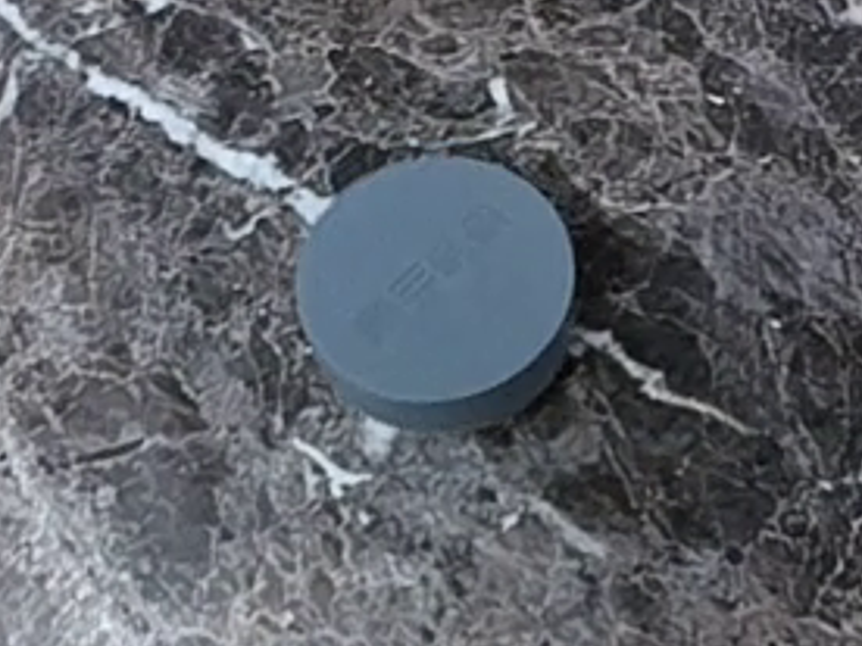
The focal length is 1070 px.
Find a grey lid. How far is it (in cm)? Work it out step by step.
Position in the image: (441, 263)
Edges: (298, 293), (573, 293)
Apparent size = 573 − 298 = 275 px
Real size ≈ 5.1 cm
Depth = focal length × real size / apparent size = 1070 × 5.1 / 275 = 19.8 cm
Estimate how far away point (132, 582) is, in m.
0.207
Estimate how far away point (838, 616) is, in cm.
18.9
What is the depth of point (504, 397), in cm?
19.3
